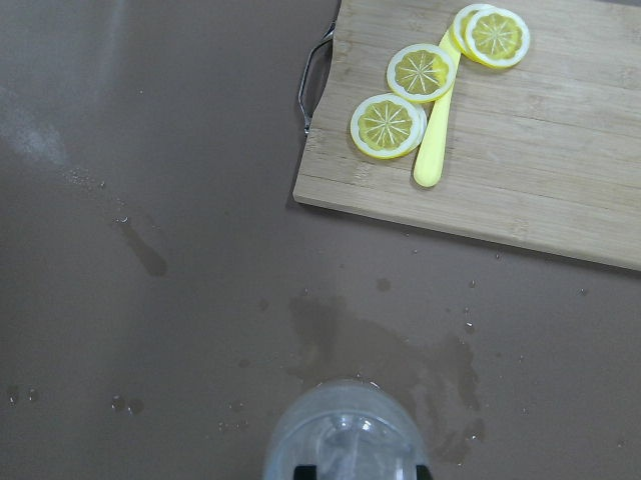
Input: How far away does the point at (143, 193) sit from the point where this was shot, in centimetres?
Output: 41.2 centimetres
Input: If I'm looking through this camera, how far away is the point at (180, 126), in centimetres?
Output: 42.6 centimetres
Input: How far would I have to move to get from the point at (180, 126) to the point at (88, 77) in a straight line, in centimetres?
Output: 11.1 centimetres
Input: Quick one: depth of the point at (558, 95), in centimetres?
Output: 39.3 centimetres
